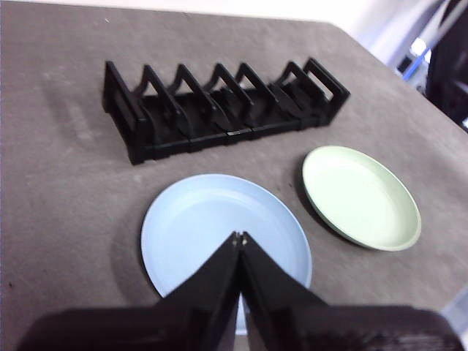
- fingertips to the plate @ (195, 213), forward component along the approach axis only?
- The fingertips would draw level with the plate @ (195, 213) after a forward move of 254 mm.
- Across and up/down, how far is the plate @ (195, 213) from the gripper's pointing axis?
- The sideways and vertical offset from the gripper's axis to the plate @ (195, 213) is 55 mm to the left and 116 mm down.
